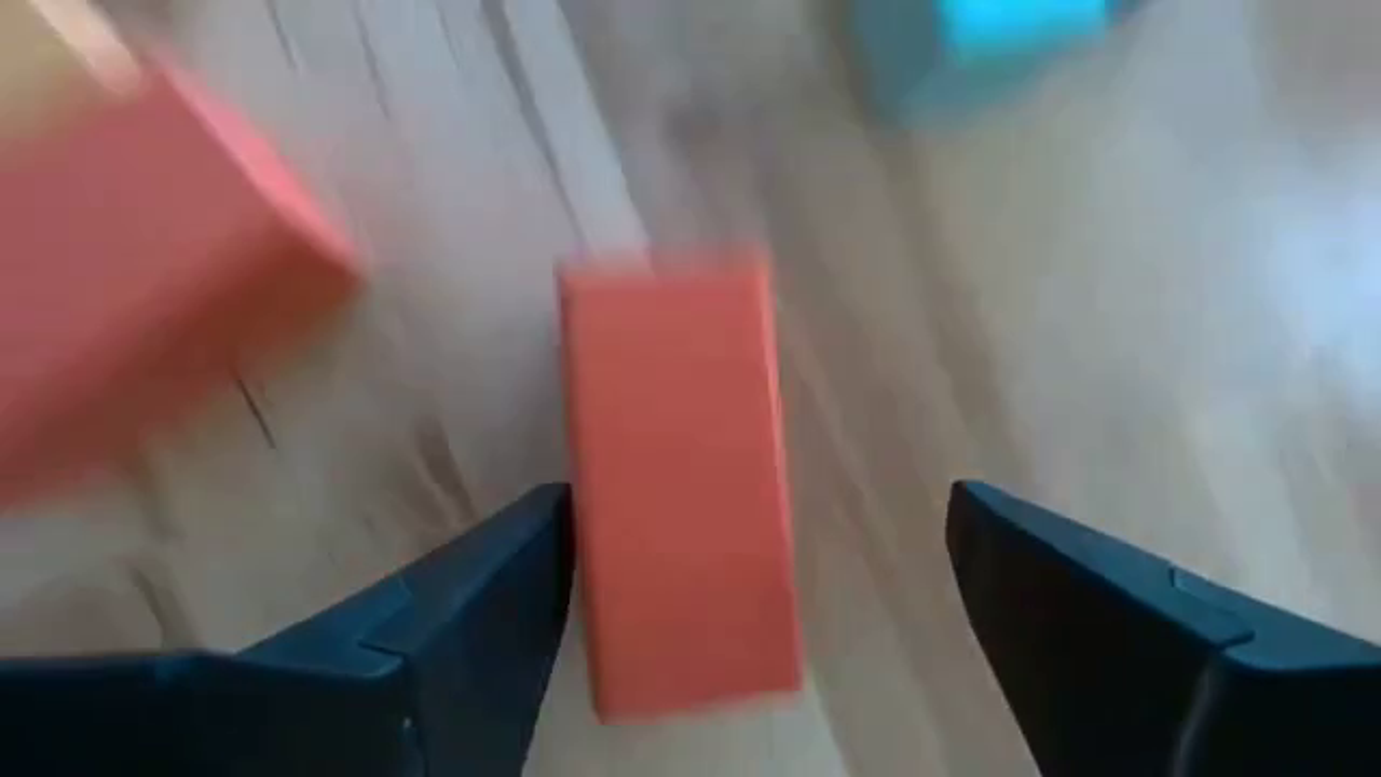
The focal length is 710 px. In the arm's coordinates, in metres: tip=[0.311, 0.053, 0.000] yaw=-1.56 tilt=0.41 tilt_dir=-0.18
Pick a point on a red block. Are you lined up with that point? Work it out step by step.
Red block: at (674, 406)
Going straight down, the gripper lands at: (773, 509)
Gap right in the image ~ -0.016 m
Gap up in the image ~ 0.015 m
Image right, in the arm's axes = (cos(yaw), sin(yaw)) = (cos(-1.56), sin(-1.56)) = (0.011, -1.000)
Image up, in the arm's axes = (-sin(yaw), cos(yaw)) = (1.000, 0.011)
Move = gap right * image right + gap up * image up = -0.016 * (0.011, -1.000) + 0.015 * (1.000, 0.011) = (0.015, 0.016) m
Target = tip + move = (0.311, 0.053) + (0.015, 0.016) = (0.326, 0.069) m
Length of the move = sqrt(0.015**2 + 0.016**2) = 0.022 m
Lined up (within 0.02 m)? 0.022 >= 0.02, so no
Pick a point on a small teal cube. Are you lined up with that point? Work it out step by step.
Small teal cube: at (952, 50)
Going straight down, the gripper lands at: (773, 509)
Gap right in the image ~ 0.026 m
Gap up in the image ~ 0.069 m
Image right, in the arm's axes = (cos(yaw), sin(yaw)) = (cos(-1.56), sin(-1.56)) = (0.011, -1.000)
Image up, in the arm's axes = (-sin(yaw), cos(yaw)) = (1.000, 0.011)
Move = gap right * image right + gap up * image up = 0.026 * (0.011, -1.000) + 0.069 * (1.000, 0.011) = (0.069, -0.025) m
Target = tip + move = (0.311, 0.053) + (0.069, -0.025) = (0.380, 0.028) m
Length of the move = sqrt(0.069**2 + (-0.025)**2) = 0.073 m
Lined up (within 0.02 m)? 0.073 >= 0.02, so no
